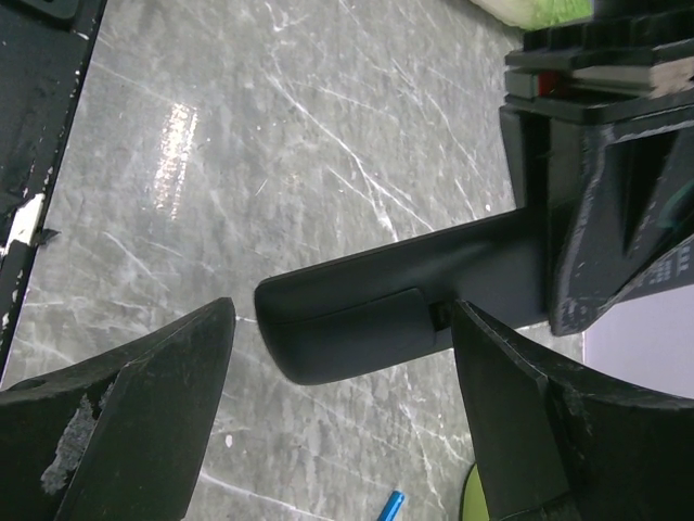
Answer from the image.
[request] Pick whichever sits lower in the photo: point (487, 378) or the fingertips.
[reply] point (487, 378)
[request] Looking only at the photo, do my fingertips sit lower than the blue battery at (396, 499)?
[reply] no
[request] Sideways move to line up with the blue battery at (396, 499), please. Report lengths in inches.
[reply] right: 1.7
